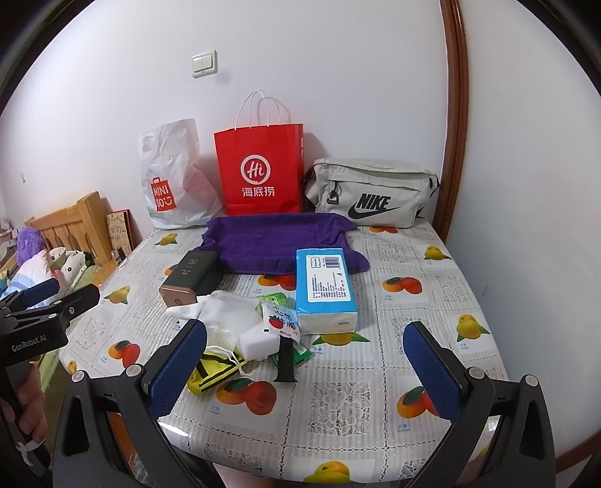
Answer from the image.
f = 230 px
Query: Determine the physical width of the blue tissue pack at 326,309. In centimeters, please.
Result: Approx. 8.6 cm.
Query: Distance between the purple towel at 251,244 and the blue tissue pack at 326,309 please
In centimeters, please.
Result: Approx. 30.5 cm.
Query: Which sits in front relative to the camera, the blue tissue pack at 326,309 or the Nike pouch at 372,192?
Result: The blue tissue pack.
